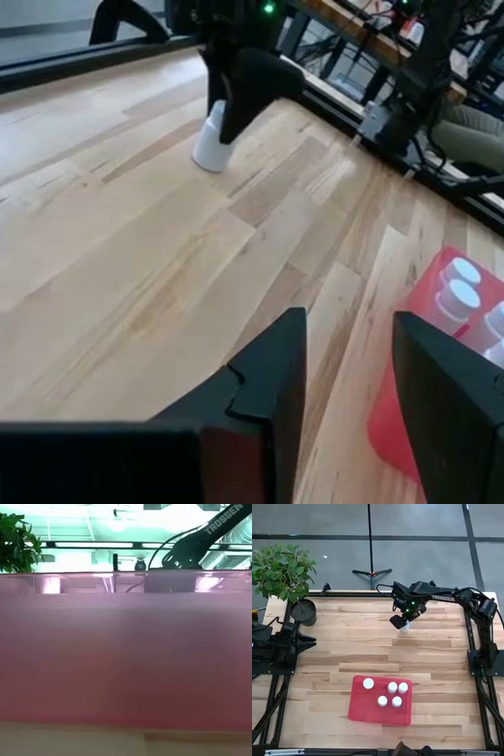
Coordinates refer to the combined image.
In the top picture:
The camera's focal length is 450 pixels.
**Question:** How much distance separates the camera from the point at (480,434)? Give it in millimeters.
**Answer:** Around 59 mm

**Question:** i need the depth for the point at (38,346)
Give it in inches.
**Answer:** Around 11.9 in

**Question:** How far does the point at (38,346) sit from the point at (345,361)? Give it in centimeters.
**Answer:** Around 23.6 cm

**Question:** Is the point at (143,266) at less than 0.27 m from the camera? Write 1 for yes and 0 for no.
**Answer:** 0

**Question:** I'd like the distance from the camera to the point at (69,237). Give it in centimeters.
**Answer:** Around 37.6 cm

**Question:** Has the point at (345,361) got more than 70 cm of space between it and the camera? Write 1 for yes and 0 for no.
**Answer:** 0

